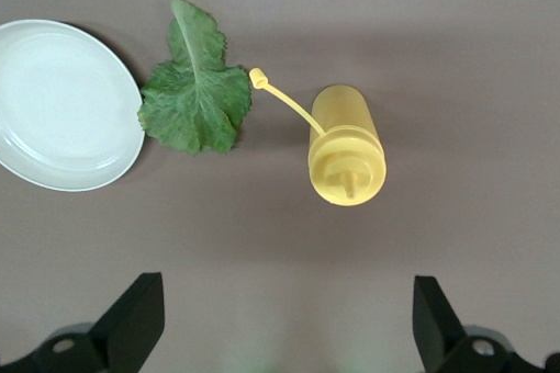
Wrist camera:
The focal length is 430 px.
> Estimate the straight-line distance from the gripper tips to the yellow mustard bottle at column 344, row 143. Report lengths in inches. Tell me briefly.
7.0 in in a straight line.
> Side offset from my fingertips to the lettuce leaf at column 193, row 91? Report lengths in inches. Tell me briefly.
About 5.0 in left.
> Project the fingertip-to-lettuce leaf at column 193, row 91 vector onto the approach axis: how long is it? Report lengths in inches. Answer in a sentence.
The lettuce leaf at column 193, row 91 is 12.3 in ahead.
> I want to point straight at the lettuce leaf at column 193, row 91. In my camera view, up or down? Tell me briefly.
Up, in the image.
